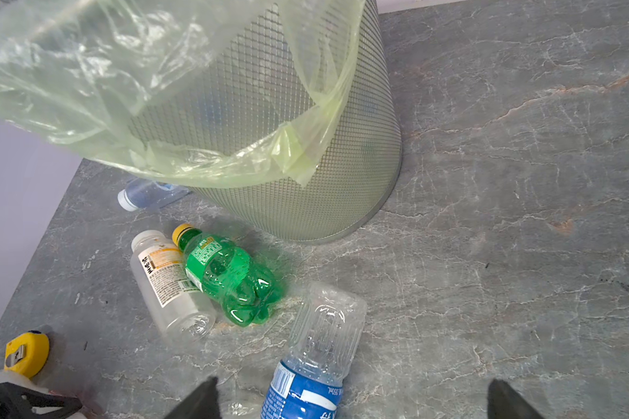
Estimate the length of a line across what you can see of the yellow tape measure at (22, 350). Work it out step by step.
Actual size ≈ 6.5 cm
Opposite edges: (7, 344), (47, 360)
Size in the image = √((47 − 7)² + (360 − 344)²) = 43 px
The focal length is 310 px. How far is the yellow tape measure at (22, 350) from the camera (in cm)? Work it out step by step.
Distance = focal length × actual size / size in the image = 310 × 6.5 / 43 = 46.9 cm
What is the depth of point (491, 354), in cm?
27.5
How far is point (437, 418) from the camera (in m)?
0.271
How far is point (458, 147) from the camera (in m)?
0.355
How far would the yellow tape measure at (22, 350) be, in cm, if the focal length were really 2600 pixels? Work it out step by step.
Distance = focal length × actual size / size in the image = 2600 × 6.5 / 43 = 393.0 cm
